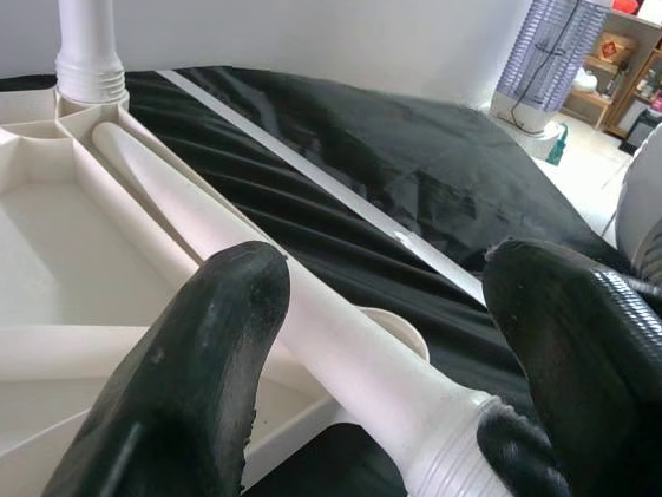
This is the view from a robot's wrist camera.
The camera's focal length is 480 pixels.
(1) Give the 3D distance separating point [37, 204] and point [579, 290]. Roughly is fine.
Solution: 30 cm
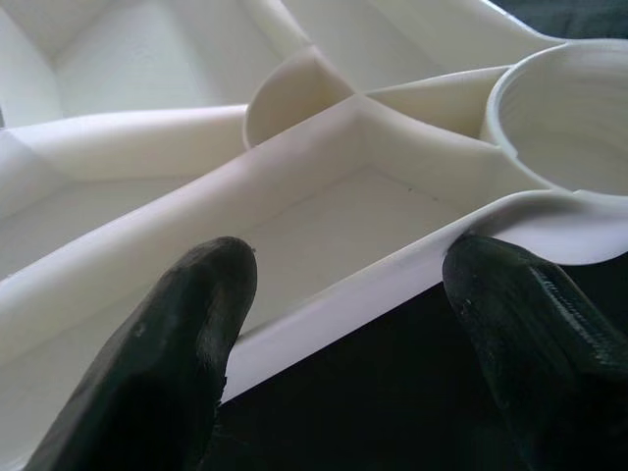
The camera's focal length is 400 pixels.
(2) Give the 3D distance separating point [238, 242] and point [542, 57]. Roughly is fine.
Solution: 9 cm
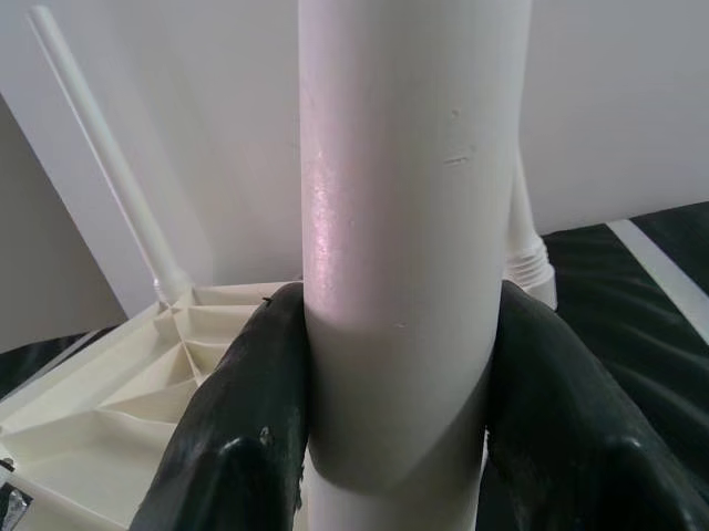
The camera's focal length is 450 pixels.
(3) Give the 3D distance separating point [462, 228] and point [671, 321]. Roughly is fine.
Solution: 37 cm
